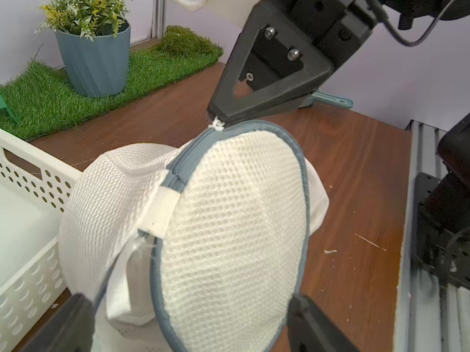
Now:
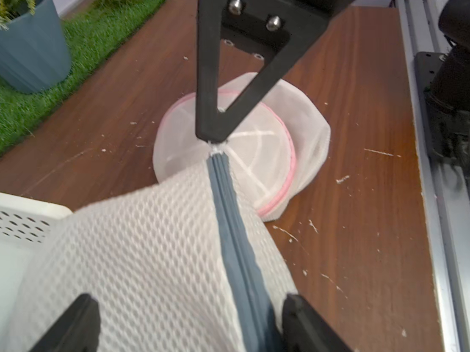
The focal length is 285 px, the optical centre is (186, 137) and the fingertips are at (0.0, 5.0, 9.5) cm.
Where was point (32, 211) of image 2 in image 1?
[72, 177]
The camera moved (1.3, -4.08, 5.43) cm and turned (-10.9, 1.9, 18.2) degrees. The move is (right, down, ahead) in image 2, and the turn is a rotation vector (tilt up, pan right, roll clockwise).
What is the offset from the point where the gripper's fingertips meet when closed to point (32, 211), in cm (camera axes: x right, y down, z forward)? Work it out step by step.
Same point in image 1: (72, 177)
Lens distortion: small
Corrected for the turn = (72, 177) rotated by (10.9, -1.9, -18.2) degrees = (73, 158)
Parallax in y = 158 − 211 = -53 px
Pixels from centre = 158 − 137 = 21 px
Depth = (focal length × move down − pixels from centre × move ahead) / parallax = (285 × (-4.08) − 21 × 5.43) / (-53) = (-1162.8 − 114.03) / (-53) = -1276.83 / (-53) = 24.1 cm
Right of the camera ≈ -13.1 cm
Down from the camera ≈ 5.8 cm
Offset = (right, down, depth) − fingertips = (-13.1, 5.8, 24.1) − (0.0, 5.0, 9.5) = (-13.1, 0.8, 14.6) cm
Is that point where the fingertips would close? no
